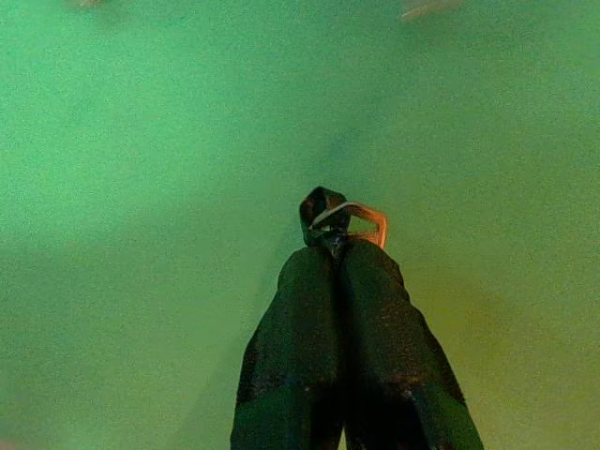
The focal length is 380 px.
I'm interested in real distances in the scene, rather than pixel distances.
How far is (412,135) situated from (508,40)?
3.1cm

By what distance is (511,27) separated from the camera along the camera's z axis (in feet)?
0.300

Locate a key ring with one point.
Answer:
[344,217]

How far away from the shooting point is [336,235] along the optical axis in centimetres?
10.0

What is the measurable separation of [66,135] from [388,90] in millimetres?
115

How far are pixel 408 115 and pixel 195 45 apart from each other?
0.067 m

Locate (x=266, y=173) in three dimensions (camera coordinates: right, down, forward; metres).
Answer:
(-0.010, -0.014, 0.117)

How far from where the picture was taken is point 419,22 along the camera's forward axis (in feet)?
0.313

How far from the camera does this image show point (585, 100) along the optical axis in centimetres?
9.2

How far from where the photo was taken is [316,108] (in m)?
0.108

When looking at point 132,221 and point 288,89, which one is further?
point 132,221

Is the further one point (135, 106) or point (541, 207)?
point (135, 106)

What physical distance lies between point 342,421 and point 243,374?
1.8cm

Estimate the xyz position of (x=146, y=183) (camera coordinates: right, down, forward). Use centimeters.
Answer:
(-5.4, -1.3, 13.2)

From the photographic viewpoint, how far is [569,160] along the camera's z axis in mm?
96

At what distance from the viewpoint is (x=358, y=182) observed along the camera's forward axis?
109mm

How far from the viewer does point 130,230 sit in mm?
140

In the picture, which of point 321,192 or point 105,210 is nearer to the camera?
point 321,192
